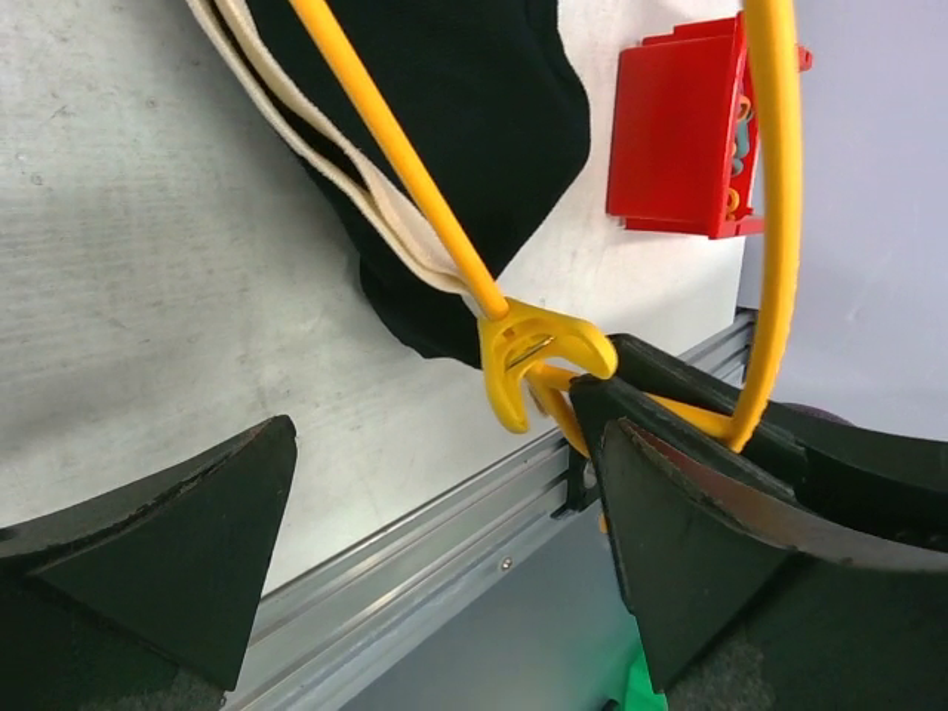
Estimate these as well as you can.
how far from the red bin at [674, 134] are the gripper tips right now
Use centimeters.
27.6 cm
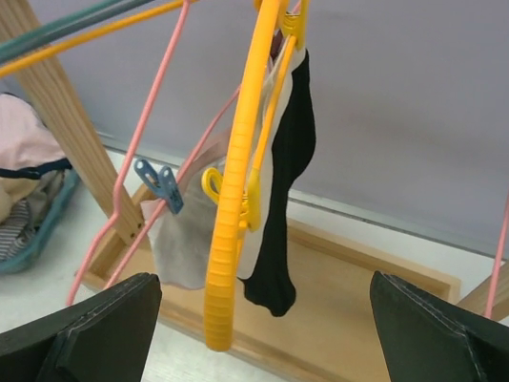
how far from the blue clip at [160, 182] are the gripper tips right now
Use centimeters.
17.0 cm
